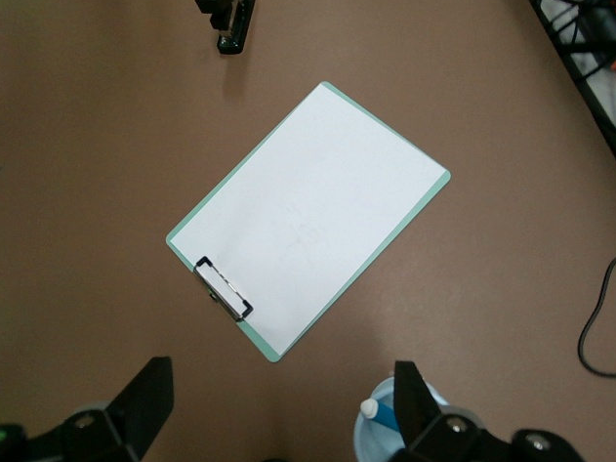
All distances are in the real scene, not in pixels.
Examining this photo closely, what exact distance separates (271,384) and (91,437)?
1.149 feet

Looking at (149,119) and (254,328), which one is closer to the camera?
(254,328)

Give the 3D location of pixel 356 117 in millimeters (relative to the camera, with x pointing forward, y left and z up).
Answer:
(498, -65, 150)

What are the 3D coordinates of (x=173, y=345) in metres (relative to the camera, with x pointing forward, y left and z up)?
(0.464, 0.166, -0.141)

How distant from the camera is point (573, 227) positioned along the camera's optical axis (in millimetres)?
411

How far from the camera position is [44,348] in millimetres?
498

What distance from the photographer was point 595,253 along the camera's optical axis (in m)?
0.400

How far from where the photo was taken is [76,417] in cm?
10.7

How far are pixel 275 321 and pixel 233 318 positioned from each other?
0.052 meters

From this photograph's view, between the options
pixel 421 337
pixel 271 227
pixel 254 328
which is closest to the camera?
pixel 421 337

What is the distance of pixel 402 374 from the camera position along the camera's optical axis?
135mm

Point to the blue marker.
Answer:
(390,418)

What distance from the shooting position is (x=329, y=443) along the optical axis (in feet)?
1.314

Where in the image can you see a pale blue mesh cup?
(363, 443)

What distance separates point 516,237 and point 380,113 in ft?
0.744

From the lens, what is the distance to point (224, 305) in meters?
0.457

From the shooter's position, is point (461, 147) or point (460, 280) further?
point (461, 147)

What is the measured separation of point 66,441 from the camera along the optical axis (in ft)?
0.324

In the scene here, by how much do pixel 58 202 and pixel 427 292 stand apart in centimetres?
53.4
